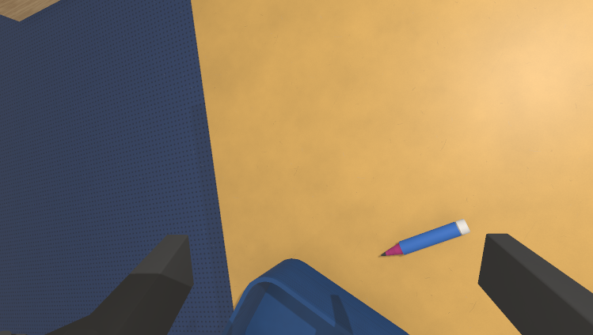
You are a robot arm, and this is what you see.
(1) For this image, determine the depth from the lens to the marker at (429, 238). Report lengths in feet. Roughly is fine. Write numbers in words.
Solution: One foot.
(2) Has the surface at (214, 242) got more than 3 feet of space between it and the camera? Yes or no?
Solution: Yes.
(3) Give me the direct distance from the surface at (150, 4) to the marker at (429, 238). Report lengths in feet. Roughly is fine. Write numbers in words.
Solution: Six feet.
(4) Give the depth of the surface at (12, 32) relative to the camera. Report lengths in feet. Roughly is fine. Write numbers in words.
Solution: Seven feet.
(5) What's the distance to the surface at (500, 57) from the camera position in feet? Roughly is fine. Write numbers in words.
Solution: One foot.
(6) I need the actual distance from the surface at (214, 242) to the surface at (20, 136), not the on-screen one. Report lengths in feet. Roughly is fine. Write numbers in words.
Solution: Five feet.
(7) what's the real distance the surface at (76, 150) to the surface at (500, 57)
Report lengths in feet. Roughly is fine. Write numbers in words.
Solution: Seven feet.
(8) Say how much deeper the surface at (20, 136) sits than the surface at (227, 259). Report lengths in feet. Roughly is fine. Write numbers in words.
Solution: Five feet.
